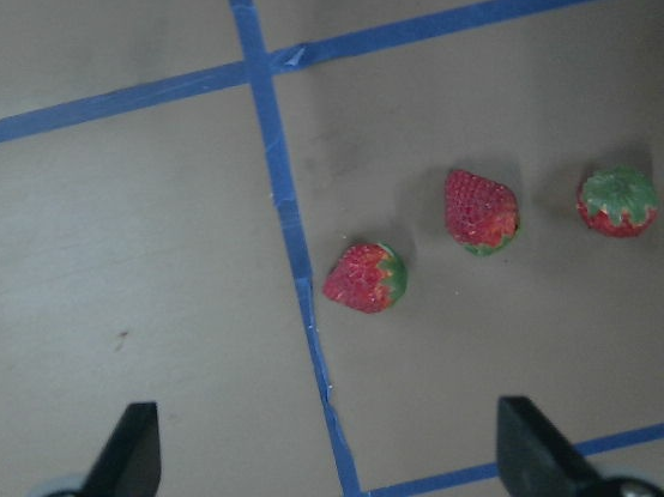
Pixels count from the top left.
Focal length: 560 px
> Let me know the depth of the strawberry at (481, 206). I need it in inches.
Its depth is about 9.3 inches.
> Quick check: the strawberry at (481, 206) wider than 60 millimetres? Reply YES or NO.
NO.
